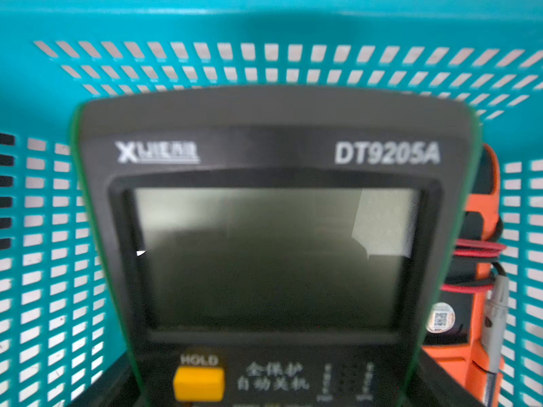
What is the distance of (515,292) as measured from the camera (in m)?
0.151

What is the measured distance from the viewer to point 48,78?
0.119 meters

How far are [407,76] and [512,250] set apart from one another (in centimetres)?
13.2

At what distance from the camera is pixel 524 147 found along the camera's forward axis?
0.142 metres

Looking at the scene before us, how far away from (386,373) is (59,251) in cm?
19.5

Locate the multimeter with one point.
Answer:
(277, 246)

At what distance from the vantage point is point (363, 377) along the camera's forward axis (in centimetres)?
6.4

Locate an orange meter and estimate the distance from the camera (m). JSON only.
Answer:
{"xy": [467, 334], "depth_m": 0.149}

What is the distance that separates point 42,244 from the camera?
0.141 metres

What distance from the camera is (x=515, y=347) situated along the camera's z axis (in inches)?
5.93

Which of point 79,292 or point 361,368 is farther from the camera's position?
point 79,292

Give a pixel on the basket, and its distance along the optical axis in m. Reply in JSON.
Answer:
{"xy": [35, 211], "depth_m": 0.136}

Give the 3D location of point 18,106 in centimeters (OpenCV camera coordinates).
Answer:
(-13.9, -4.9, 12.2)

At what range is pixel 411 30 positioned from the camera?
8.9 centimetres

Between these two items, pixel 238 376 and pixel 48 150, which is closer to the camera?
pixel 238 376

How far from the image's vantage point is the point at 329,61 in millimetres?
108

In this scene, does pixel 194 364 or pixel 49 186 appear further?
pixel 49 186

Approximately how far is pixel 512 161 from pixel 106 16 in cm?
23.6

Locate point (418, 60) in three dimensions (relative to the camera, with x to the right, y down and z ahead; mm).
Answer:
(67, -61, 104)

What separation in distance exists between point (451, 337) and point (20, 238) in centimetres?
26.9
